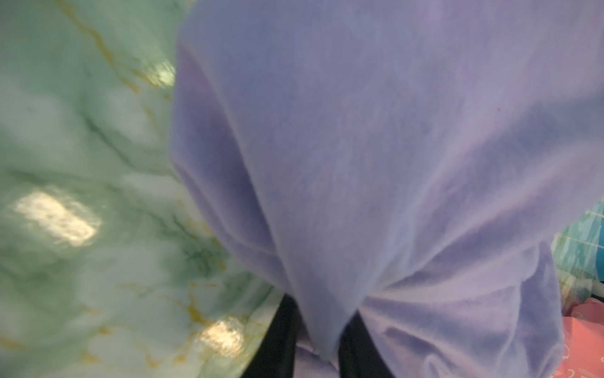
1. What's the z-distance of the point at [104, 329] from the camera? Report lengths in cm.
6.9cm.
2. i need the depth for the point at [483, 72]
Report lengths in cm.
6.6cm.
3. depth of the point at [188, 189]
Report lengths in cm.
6.9cm.
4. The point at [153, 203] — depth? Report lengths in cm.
6.9cm.
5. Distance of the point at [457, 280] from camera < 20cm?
Yes.
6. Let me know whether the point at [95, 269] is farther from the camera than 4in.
No.
